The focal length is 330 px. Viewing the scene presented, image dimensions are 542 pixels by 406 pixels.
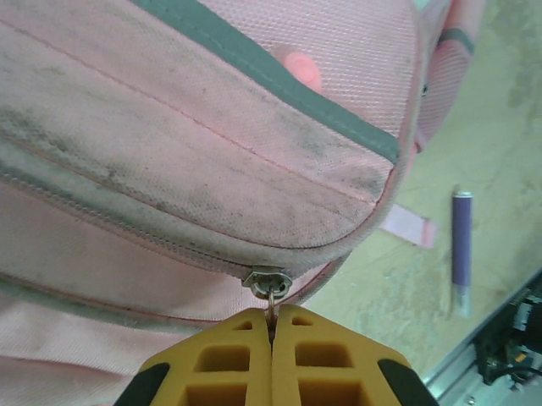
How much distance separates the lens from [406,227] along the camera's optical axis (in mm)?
302

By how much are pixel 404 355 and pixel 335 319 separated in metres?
0.106

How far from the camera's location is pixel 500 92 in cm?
36.8

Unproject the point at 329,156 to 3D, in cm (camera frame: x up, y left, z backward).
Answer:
(1.3, -1.8, -9.6)

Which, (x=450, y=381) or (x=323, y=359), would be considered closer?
(x=323, y=359)

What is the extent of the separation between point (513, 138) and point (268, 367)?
0.454 m

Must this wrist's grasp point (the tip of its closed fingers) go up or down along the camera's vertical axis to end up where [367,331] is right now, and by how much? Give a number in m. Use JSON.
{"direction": "down", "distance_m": 0.080}

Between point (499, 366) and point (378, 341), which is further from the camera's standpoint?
point (499, 366)

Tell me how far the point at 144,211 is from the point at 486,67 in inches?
16.08

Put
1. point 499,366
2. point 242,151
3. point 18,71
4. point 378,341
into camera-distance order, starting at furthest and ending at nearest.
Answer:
point 499,366 > point 378,341 > point 242,151 > point 18,71

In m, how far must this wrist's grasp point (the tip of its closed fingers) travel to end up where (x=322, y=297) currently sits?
0.174

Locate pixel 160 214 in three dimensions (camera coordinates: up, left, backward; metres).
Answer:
(-0.003, 0.023, -0.072)

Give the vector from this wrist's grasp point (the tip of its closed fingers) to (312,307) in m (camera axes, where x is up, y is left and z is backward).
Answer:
(-0.048, -0.034, -0.160)

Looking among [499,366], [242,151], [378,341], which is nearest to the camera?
[242,151]

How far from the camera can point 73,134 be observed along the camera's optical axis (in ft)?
0.212

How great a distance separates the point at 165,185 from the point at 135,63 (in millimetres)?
29

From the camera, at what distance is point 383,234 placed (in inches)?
11.32

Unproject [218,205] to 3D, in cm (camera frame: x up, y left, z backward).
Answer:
(-0.1, 1.2, -8.1)

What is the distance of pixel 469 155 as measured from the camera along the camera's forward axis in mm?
346

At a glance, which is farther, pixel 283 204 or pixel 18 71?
pixel 283 204

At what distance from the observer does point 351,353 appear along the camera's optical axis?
6.6 cm

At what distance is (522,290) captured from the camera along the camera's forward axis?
43.3cm

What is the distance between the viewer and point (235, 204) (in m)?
0.084

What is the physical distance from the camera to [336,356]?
71mm

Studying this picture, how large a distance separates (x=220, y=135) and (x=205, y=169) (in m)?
0.010

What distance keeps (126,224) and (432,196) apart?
31.2cm

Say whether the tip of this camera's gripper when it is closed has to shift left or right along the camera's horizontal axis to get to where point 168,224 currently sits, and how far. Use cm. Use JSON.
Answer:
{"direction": "left", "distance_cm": 2.3}
